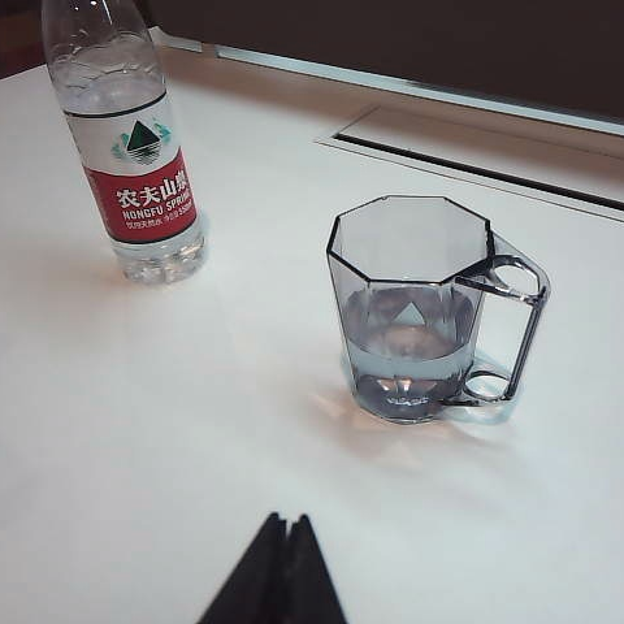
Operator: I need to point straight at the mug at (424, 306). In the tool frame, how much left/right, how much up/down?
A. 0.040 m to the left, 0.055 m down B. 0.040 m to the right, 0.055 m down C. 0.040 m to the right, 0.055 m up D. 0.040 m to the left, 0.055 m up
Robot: B
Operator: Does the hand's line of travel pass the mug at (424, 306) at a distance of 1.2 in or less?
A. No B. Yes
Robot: A
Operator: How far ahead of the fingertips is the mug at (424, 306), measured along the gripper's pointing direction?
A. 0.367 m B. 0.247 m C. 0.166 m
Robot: C
